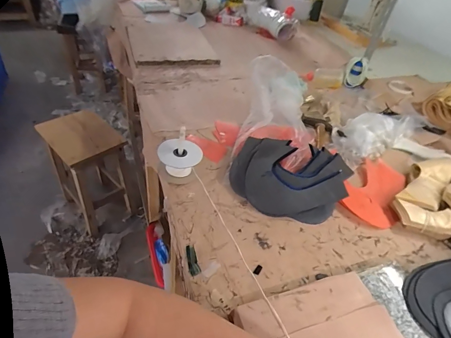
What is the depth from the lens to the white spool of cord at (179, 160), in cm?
65.1
